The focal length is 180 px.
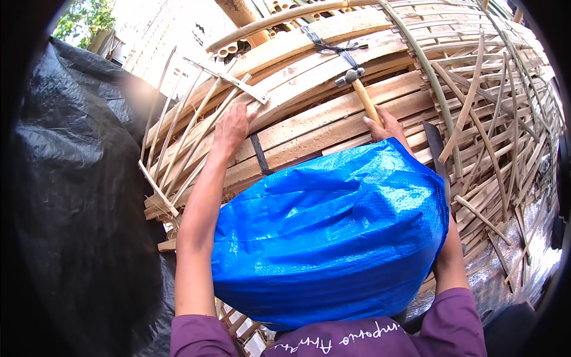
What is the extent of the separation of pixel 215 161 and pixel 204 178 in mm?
48

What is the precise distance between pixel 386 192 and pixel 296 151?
0.278m

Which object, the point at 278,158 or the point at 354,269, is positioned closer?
the point at 354,269

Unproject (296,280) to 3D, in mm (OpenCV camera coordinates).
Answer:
(6, 155, 237)

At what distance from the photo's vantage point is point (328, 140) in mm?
424

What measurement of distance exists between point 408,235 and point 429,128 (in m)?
0.291

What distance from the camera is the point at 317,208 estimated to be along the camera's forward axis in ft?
0.929

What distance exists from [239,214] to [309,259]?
200 mm

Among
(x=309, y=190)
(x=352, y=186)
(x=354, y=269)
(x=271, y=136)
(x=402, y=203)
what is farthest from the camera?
(x=271, y=136)

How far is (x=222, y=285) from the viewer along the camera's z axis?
0.304 metres

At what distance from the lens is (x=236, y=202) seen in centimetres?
38.5

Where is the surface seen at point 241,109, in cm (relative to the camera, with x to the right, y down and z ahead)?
(-12.0, -15.7, 40.4)

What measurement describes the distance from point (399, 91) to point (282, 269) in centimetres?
45.5

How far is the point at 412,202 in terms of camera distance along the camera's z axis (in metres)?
0.184

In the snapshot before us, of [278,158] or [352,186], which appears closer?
[352,186]

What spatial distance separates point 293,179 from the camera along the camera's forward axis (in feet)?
1.035

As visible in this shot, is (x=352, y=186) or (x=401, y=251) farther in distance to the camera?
(x=352, y=186)

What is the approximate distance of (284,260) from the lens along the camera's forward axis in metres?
0.252

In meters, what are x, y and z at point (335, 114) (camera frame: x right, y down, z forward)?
(0.104, -0.144, 0.409)

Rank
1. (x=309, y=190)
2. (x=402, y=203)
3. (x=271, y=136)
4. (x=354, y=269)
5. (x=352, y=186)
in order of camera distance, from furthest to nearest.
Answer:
(x=271, y=136) > (x=309, y=190) > (x=352, y=186) > (x=354, y=269) > (x=402, y=203)

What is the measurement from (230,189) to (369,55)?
53.3 cm

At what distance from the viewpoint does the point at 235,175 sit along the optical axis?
49.6 cm

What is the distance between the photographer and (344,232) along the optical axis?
24.2cm
